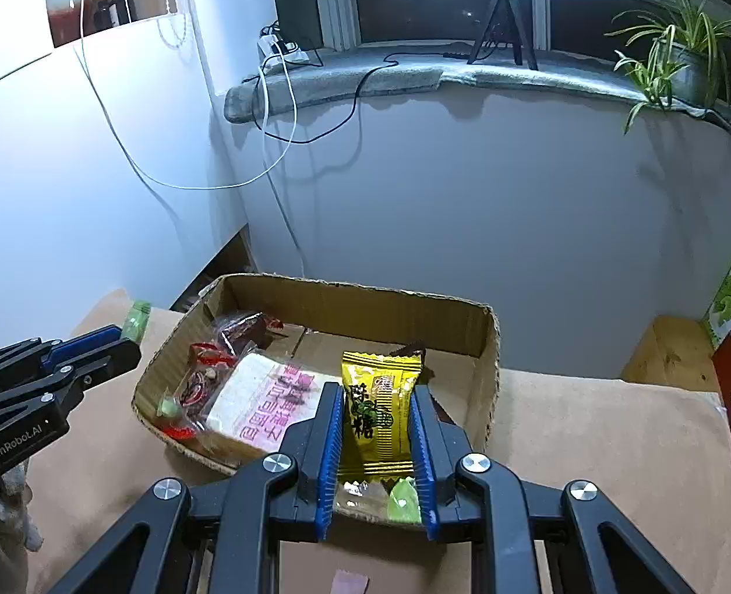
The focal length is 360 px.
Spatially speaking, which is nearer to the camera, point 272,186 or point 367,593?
point 367,593

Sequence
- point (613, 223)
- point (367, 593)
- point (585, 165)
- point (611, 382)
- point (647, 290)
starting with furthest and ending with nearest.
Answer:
point (647, 290) → point (613, 223) → point (585, 165) → point (611, 382) → point (367, 593)

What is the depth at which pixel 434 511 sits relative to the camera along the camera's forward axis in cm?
6.5

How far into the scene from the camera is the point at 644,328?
0.633 m

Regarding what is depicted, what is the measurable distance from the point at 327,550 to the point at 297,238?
2.242 ft

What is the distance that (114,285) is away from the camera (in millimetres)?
487

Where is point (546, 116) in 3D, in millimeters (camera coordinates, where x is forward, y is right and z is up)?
(459, 280, 285)

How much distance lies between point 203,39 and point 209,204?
1.170 ft

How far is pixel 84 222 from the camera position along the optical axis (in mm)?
413

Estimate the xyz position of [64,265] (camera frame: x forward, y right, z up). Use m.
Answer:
(0.389, -0.442, 0.049)

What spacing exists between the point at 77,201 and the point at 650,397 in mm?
740

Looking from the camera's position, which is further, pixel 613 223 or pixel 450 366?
pixel 613 223

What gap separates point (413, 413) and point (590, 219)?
0.608 meters

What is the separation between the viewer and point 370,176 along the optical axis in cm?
64.0

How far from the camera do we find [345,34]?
3.454ft

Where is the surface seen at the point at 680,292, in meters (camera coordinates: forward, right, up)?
(0.543, 0.665, 0.015)

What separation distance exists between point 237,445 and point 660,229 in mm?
722

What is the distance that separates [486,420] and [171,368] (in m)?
0.257

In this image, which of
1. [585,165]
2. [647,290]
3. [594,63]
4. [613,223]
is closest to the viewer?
[585,165]

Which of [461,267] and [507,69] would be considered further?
[461,267]

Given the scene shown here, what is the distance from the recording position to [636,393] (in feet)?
0.810

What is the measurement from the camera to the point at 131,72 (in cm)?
41.3

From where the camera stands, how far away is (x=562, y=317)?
69.4 centimetres
